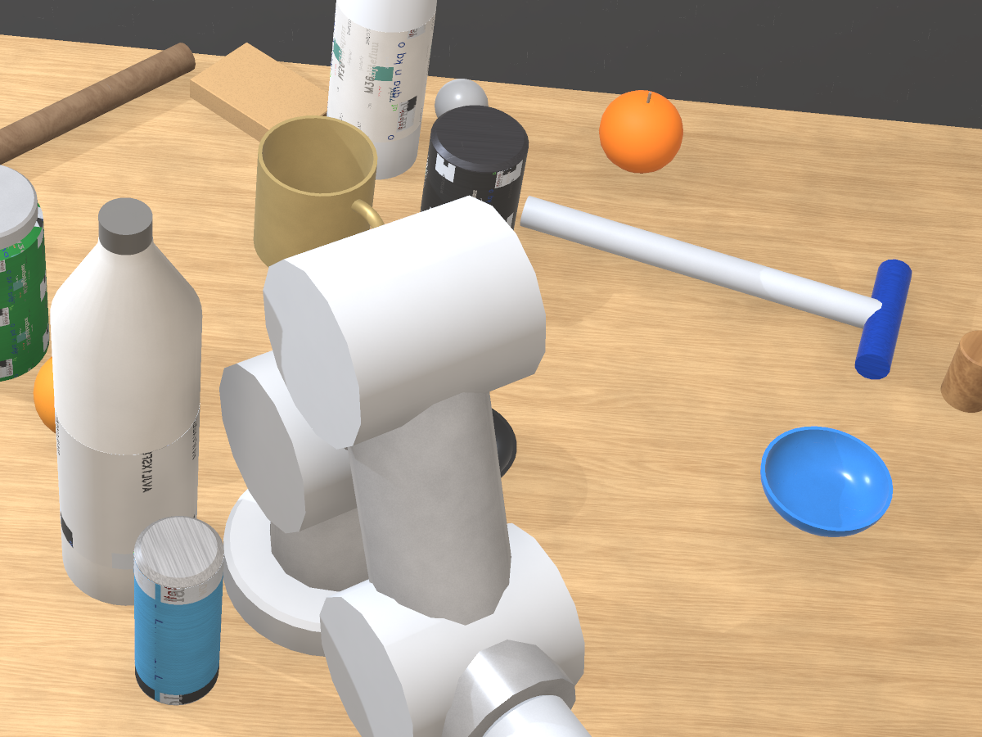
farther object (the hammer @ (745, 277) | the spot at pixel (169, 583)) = hammer @ (745, 277)
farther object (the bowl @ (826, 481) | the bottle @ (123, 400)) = bowl
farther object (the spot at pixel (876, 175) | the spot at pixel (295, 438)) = spot at pixel (876, 175)
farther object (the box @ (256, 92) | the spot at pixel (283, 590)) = box @ (256, 92)
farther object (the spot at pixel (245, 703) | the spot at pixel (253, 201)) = spot at pixel (253, 201)
